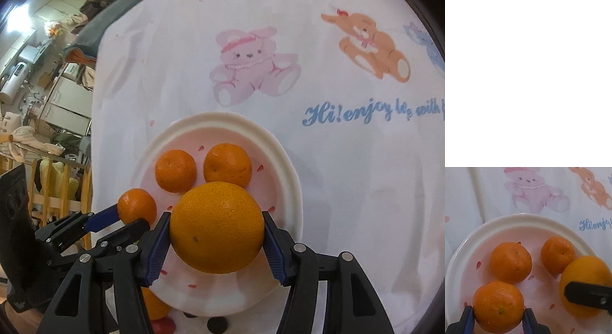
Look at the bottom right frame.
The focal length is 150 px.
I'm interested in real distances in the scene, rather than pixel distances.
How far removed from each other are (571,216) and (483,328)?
212 mm

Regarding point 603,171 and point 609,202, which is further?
point 603,171

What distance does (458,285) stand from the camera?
13.1cm

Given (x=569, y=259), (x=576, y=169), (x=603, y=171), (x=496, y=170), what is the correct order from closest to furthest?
(x=569, y=259) → (x=496, y=170) → (x=576, y=169) → (x=603, y=171)

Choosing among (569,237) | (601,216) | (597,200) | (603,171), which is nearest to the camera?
(569,237)

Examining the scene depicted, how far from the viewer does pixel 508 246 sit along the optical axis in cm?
15.7

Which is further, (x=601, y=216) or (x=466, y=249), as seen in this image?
(x=601, y=216)

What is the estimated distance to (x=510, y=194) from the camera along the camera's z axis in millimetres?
225

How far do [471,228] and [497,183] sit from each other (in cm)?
9.6

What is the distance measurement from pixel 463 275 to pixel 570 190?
0.821ft

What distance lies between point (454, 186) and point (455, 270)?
0.443ft

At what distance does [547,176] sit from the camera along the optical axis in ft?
0.92

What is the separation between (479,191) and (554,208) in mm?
120

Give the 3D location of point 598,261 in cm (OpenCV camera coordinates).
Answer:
(7.2, 0.9, 14.6)

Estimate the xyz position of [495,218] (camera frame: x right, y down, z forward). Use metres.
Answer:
(-0.037, -0.038, 0.174)

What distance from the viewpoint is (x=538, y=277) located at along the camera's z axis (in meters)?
0.18

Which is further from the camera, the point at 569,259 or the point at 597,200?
the point at 597,200

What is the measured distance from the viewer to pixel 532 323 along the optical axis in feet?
0.31

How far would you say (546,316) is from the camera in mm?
167

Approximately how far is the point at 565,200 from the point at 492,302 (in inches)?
8.74

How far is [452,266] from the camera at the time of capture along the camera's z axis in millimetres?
133

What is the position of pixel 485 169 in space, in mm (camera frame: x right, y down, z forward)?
(-65, -141, 230)

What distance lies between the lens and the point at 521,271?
151mm
